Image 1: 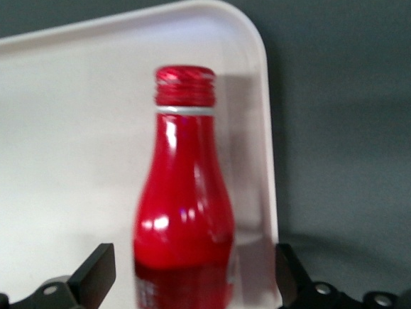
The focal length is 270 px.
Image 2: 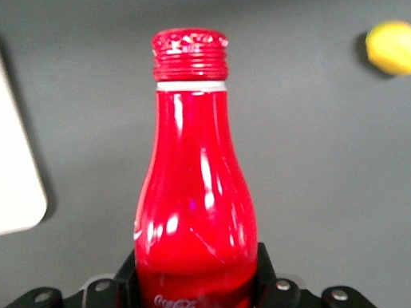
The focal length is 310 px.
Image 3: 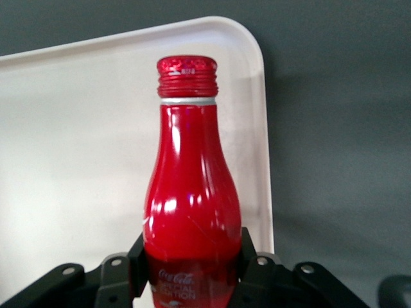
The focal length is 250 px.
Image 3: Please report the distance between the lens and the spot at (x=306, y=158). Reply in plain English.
Its depth is about 176 millimeters.
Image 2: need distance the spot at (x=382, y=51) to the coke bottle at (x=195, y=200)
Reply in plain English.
Around 363 millimeters.
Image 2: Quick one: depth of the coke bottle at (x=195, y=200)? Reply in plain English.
That's 120 millimeters.
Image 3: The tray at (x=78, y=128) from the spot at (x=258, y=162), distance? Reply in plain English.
The distance is about 155 millimeters.
